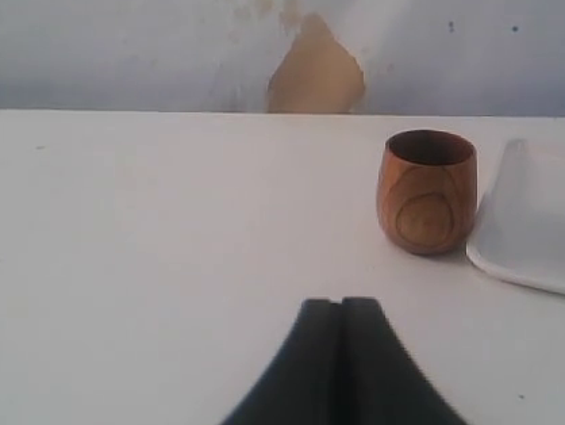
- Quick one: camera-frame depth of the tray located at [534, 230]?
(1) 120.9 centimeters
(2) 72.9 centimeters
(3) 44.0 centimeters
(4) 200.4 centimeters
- 3
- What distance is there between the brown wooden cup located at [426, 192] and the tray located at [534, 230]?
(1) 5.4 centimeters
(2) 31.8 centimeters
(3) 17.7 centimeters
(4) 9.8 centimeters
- 4
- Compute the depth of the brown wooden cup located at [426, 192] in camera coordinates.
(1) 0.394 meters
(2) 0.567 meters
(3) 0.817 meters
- 1
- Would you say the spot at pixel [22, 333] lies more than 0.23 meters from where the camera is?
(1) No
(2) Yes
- 2
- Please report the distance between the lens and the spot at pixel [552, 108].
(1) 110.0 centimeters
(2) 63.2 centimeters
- 2
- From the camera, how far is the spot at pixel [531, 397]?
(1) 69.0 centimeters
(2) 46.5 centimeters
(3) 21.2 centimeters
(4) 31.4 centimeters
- 4
